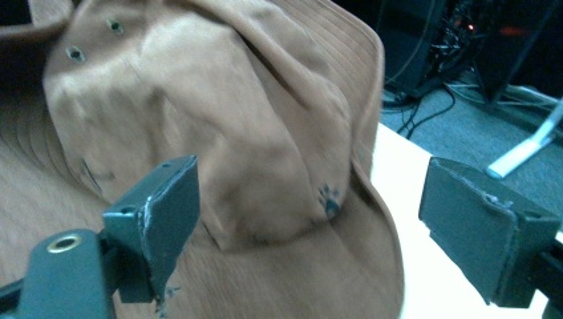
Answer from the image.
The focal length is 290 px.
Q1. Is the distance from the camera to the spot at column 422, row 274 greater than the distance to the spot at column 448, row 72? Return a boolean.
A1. false

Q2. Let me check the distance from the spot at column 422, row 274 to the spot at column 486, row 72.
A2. about 1.65 m

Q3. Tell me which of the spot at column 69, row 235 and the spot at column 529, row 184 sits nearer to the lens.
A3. the spot at column 69, row 235

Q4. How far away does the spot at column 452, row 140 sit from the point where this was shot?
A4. about 1.42 m

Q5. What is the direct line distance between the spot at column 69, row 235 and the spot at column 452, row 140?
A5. about 1.62 m

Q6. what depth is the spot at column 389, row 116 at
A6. about 1.56 m

